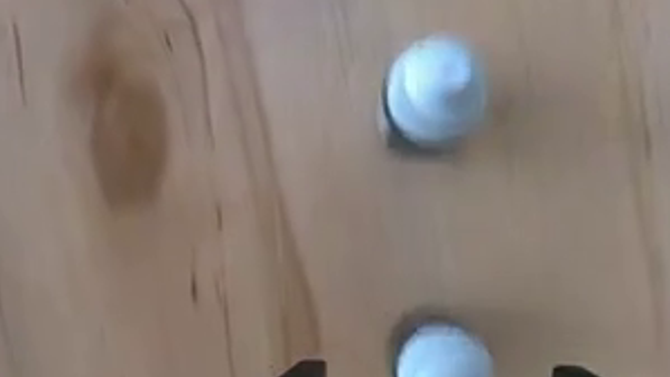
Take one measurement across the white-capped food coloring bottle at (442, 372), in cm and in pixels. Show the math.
True span ~ 1.9 cm
Endpoints: (393, 372), (494, 372)
Span in the image = 494 - 393 = 101 px
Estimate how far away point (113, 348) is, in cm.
16.3
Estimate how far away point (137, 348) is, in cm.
16.4
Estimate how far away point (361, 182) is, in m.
0.17
